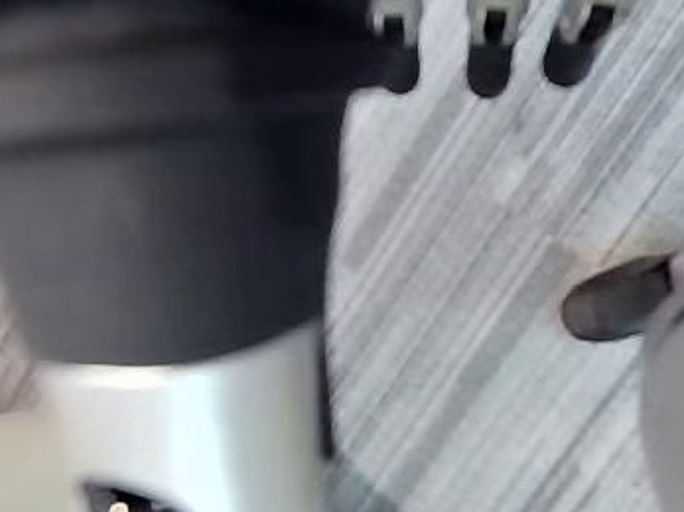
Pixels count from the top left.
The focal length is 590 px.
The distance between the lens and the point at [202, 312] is 7.6cm.
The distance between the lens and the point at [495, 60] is 13.6cm.
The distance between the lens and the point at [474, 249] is 63.7cm.
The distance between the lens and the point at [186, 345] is 7.4cm.
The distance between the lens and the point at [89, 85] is 5.2cm.
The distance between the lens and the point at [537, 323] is 60.8cm.
